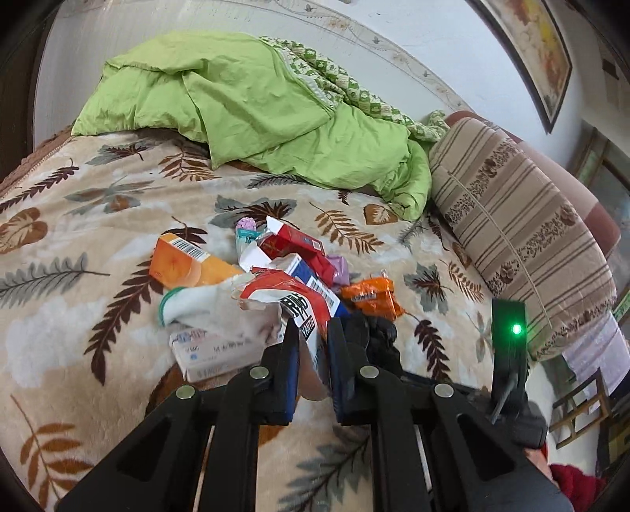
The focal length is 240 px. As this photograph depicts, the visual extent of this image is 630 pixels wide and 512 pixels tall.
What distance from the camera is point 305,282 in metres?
0.249

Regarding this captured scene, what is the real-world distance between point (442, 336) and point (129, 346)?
42.3 cm

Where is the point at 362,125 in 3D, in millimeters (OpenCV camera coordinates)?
(145, -412, 638)

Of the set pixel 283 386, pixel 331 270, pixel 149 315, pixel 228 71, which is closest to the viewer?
pixel 283 386

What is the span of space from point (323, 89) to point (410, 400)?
70.0 cm

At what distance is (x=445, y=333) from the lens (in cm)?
35.3

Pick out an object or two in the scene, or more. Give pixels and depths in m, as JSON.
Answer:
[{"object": "long white box", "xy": [212, 350], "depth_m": 0.178}, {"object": "striped pillow", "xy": [512, 220], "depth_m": 0.503}, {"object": "green quilt", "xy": [256, 106], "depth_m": 0.441}, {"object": "white cloth", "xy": [197, 307], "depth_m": 0.181}, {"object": "orange box", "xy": [185, 264], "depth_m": 0.216}]

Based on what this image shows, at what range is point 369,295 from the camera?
30.5cm

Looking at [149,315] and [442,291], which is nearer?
[149,315]

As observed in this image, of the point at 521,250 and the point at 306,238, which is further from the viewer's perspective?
the point at 521,250

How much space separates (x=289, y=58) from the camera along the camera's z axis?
491 millimetres

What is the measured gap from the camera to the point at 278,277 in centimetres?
14.6

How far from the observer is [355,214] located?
563 mm

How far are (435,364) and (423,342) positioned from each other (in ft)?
0.133

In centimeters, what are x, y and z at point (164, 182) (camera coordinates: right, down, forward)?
(-26.4, -14.2, 35.1)

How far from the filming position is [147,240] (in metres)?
0.254

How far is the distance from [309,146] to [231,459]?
642 mm

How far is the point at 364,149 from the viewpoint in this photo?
61.9 centimetres
